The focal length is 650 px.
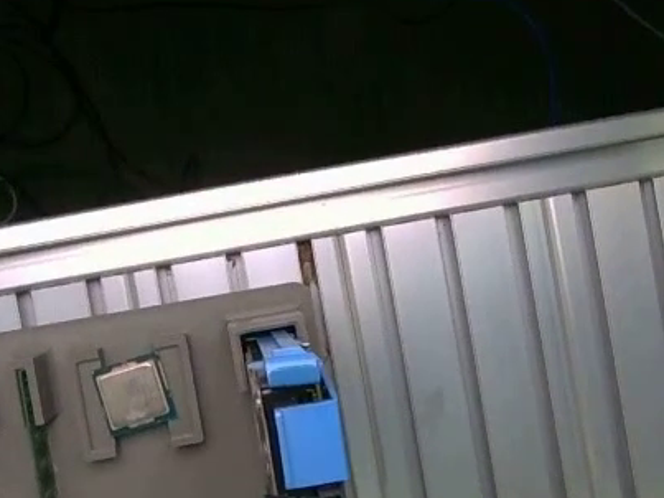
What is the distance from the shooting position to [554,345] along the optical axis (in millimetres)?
386

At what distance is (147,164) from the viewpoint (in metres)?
1.154

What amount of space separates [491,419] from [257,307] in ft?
0.488

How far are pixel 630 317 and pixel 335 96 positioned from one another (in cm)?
88.3

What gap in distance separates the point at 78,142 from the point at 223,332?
91.6 centimetres

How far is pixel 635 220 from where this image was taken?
39.4 cm

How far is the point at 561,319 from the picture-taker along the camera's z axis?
387mm

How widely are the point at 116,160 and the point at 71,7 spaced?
29.1cm

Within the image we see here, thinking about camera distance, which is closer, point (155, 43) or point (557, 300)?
point (557, 300)

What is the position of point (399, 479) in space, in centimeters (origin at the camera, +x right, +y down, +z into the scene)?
(3.8, 13.1, 37.2)

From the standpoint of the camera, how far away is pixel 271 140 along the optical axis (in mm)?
1181

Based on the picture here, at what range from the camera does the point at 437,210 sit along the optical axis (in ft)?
1.241

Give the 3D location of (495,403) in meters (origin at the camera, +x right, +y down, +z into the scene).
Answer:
(0.092, 0.088, 0.380)

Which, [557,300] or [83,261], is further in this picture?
[557,300]

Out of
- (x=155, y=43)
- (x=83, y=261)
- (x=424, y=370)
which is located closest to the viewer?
(x=83, y=261)

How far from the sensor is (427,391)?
375 millimetres

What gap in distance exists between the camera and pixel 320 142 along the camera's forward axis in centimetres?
119.1

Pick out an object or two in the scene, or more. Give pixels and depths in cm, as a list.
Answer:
- processor chip (134, 394): 33.3 cm
- disk (300, 422): 20.6 cm
